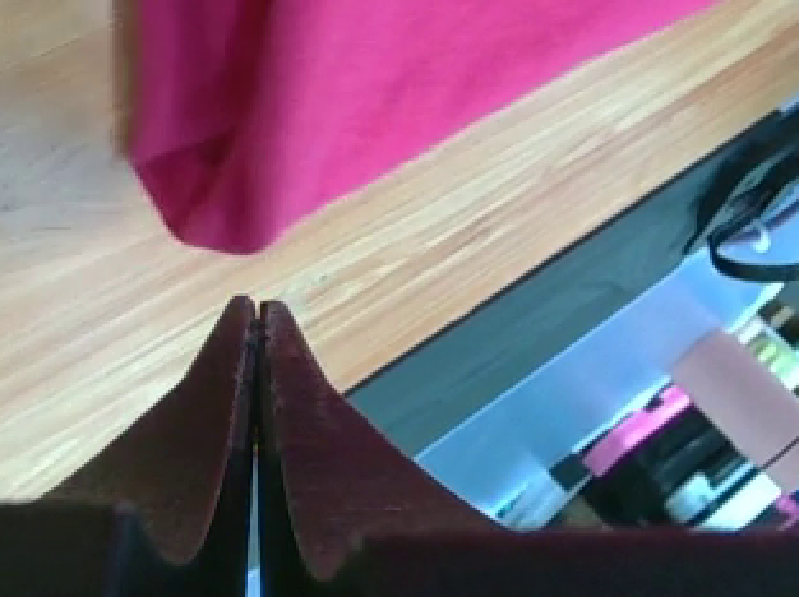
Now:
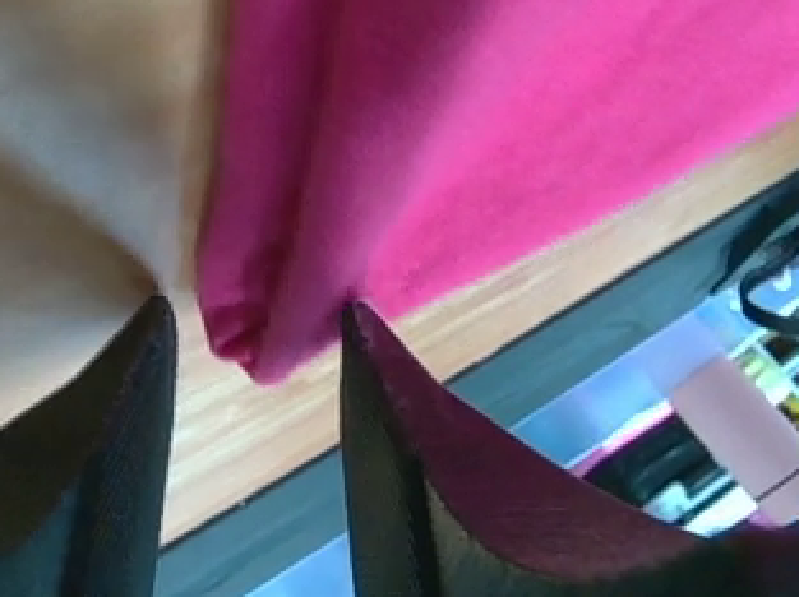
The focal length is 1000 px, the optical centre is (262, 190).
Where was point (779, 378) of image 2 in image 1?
[794, 362]
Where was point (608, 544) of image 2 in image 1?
on the gripper
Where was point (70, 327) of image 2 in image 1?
[48, 258]
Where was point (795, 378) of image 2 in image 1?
out of view
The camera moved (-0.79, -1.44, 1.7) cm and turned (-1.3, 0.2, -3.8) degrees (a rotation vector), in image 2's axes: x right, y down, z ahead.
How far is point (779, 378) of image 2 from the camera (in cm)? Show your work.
In image 1: (794, 362)
Lens distortion: small
Without the rotation = (794, 362) rotated by (1.3, -0.2, 3.8) degrees = (776, 373)
Disparity in y = 373 - 378 = -5 px, too small to triangulate
Depth: about 418.7 cm
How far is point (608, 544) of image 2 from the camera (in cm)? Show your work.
In image 1: it moves with the camera, so can't triangulate
Depth: about 6.8 cm
